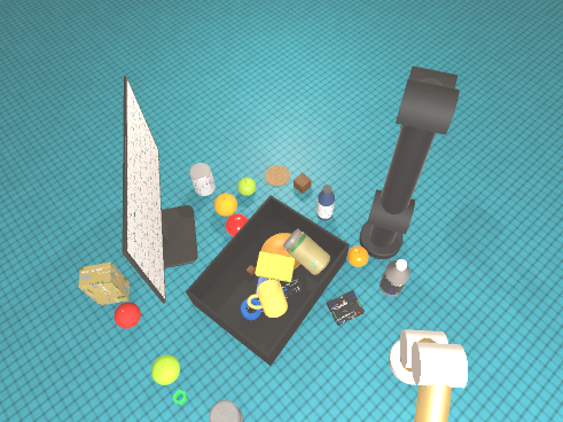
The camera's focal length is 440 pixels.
Q: For this photo, is the coaster near (276, 176) or the sponge near (275, 266) closer to the camera? Tell me briefly.
A: Looks like the sponge.
Q: For this photo, is the can near (226, 417) or pixel (263, 326) closer to the camera? Tell me briefly.
A: Looks like the can near (226, 417).
Q: For this photo, is pixel (276, 170) or the bottle near (395, 278) closer to the camera? Tell me briefly.
A: Looks like the bottle near (395, 278).
Q: For this photo, is pixel (428, 413) or pixel (353, 416) closer to the camera? Tell me briefly.
A: Looks like pixel (428, 413).
Q: For this photo, is pixel (73, 46) or pixel (252, 276) closer to the camera? Tell me briefly.
A: Looks like pixel (252, 276).
Q: Tell me how far into the scene pixel (162, 297) sits, measured from the camera. In m, please. Tell me briefly.
A: 1.20 metres from the camera.
Q: I want to know how far pixel (263, 326) is from the sponge near (275, 266). In m, please. Tell me briefly.
A: Somewhere around 0.19 metres.
